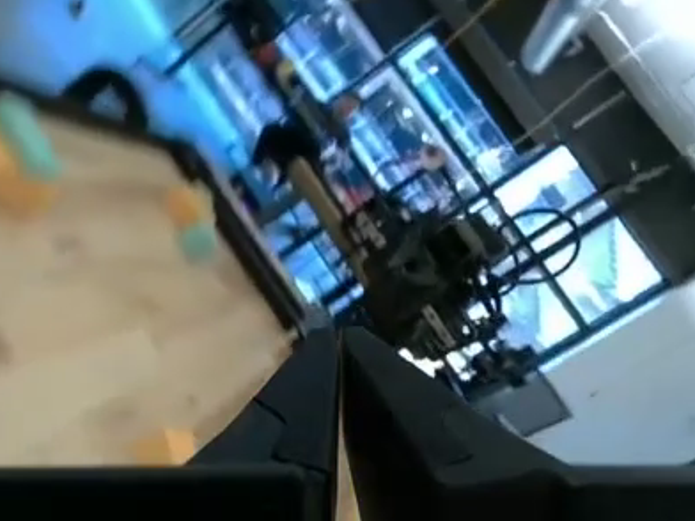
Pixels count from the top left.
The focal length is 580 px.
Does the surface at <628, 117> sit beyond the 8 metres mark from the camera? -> No
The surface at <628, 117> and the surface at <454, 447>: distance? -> 4.78 metres
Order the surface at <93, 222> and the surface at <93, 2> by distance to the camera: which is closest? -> The surface at <93, 222>
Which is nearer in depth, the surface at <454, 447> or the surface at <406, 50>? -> The surface at <454, 447>
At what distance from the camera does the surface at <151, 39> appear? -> 4.45 metres
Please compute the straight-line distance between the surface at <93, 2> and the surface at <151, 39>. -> 0.51 metres
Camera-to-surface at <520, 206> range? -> 4.23 metres
